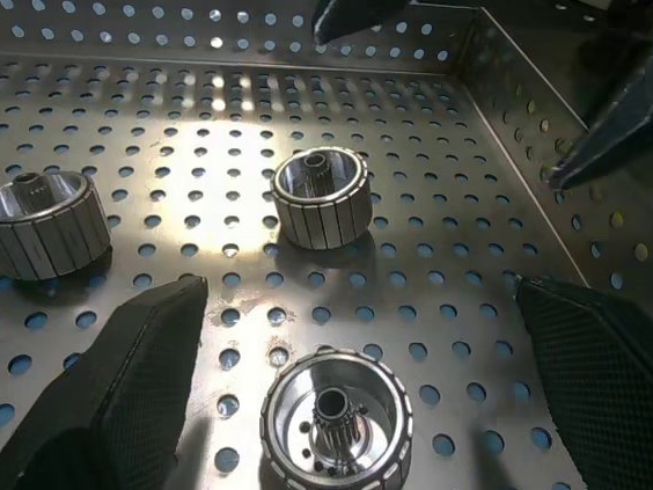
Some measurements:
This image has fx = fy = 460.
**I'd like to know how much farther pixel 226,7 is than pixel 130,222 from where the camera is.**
75 mm

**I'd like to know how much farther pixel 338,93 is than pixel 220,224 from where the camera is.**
77 mm

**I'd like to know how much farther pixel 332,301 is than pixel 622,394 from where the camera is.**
88 mm

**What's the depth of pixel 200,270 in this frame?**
160 mm

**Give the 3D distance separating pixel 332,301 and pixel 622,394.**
98 mm

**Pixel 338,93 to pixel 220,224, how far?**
118 mm

